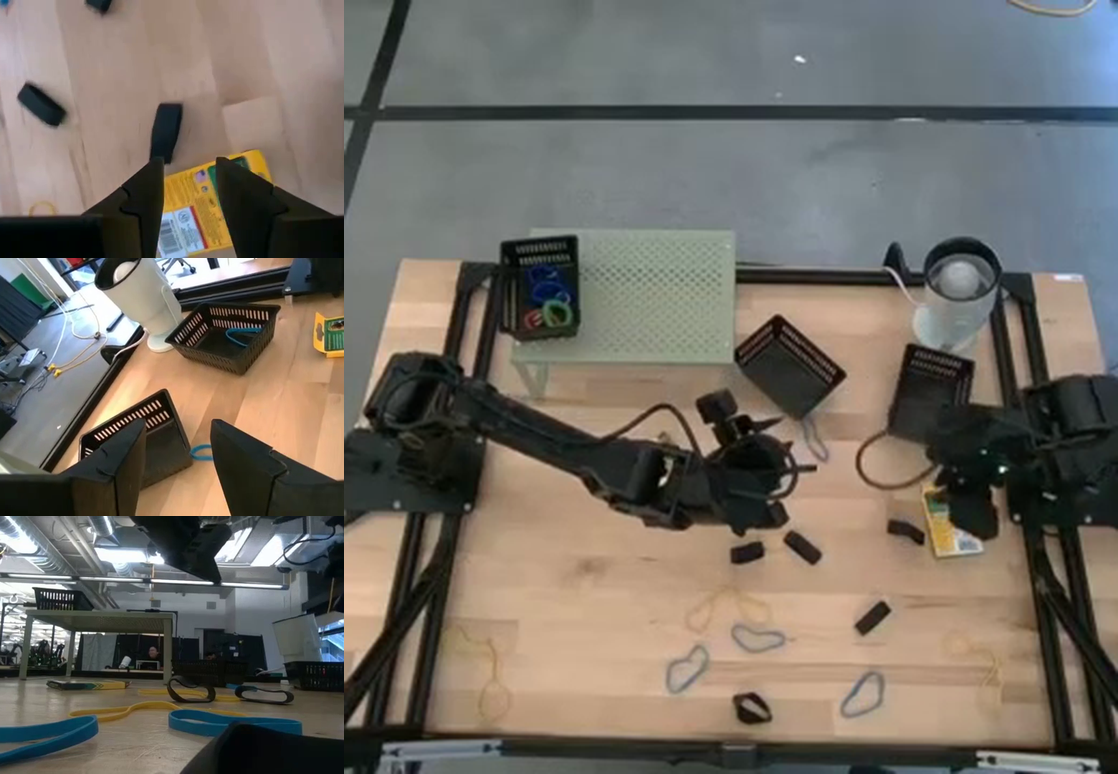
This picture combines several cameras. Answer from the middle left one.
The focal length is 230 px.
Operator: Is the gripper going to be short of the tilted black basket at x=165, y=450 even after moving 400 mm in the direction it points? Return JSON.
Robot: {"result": false}
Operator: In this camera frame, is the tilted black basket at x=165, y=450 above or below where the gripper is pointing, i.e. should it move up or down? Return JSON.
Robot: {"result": "down"}
